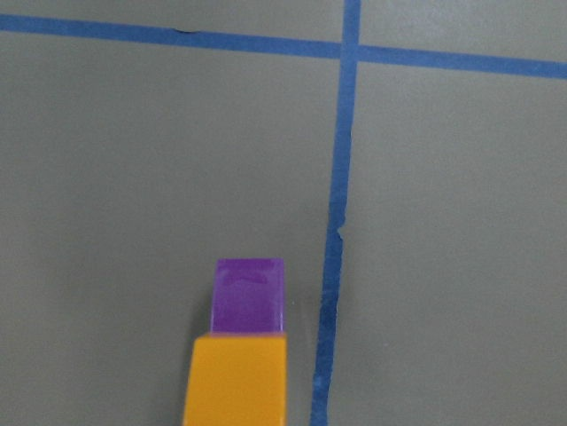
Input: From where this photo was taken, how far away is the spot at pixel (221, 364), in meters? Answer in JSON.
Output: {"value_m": 0.155}
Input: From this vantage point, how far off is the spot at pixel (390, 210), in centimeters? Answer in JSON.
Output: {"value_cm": 23.0}
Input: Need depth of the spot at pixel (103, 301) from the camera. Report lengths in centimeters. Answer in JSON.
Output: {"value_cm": 22.5}
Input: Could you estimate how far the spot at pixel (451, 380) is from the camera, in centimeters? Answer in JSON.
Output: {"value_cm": 22.1}
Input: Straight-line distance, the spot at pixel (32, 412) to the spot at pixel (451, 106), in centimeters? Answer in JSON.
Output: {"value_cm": 28.7}
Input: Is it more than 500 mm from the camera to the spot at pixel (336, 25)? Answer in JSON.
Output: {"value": false}
